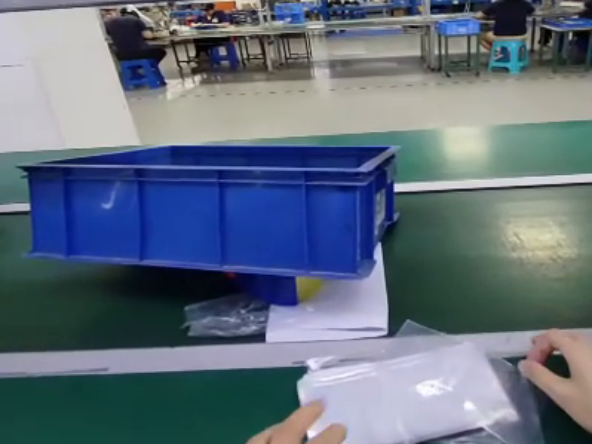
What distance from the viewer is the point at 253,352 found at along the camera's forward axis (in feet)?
2.075

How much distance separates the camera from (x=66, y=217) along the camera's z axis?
2.231 ft

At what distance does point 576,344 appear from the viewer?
480 millimetres

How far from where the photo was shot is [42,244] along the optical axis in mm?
716

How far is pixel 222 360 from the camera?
0.633 meters

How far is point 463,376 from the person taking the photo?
1.772ft

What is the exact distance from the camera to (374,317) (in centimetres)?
64.6

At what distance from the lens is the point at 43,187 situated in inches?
26.47
